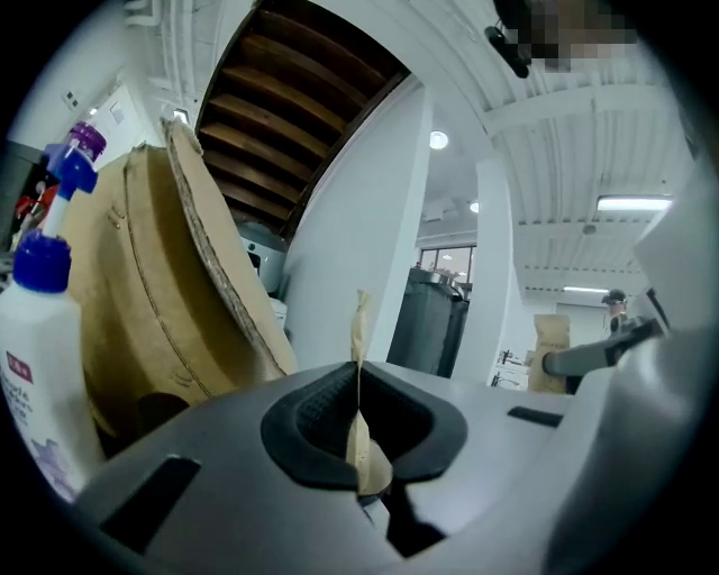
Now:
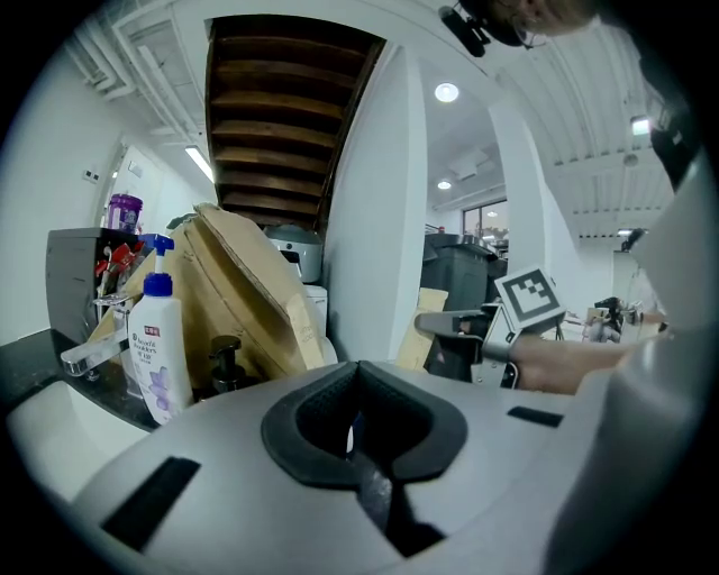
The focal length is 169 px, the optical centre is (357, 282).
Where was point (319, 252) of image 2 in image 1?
[282, 260]
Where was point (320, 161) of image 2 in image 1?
[306, 167]
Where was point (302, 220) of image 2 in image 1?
[270, 223]
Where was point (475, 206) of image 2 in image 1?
[435, 247]
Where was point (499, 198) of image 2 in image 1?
[459, 244]
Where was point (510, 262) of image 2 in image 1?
[471, 304]
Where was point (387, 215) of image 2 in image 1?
[372, 239]
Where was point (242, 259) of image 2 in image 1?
[215, 251]
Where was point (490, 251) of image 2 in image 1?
[458, 292]
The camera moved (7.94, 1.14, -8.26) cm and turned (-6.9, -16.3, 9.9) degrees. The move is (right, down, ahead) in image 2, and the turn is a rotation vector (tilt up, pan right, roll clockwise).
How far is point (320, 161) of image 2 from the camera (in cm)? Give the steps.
Same point in image 1: (306, 167)
Lens distortion: too large to triangulate
Depth by eye ≈ 145.9 cm
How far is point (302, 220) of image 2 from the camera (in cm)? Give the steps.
Same point in image 1: (270, 223)
Lens distortion: too large to triangulate
Depth by eye ≈ 207.3 cm
